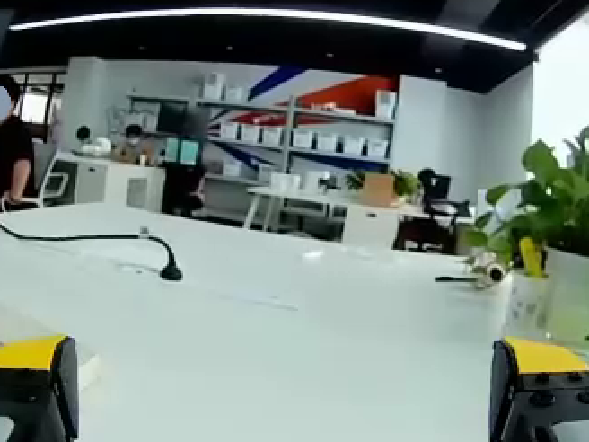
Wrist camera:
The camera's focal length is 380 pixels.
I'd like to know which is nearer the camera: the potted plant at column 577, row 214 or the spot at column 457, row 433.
spot at column 457, row 433
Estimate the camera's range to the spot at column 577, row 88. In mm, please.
2635
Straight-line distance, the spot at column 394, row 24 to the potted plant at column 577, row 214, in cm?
341.1
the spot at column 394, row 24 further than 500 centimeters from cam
No
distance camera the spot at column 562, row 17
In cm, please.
251.4
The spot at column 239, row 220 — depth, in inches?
212.0
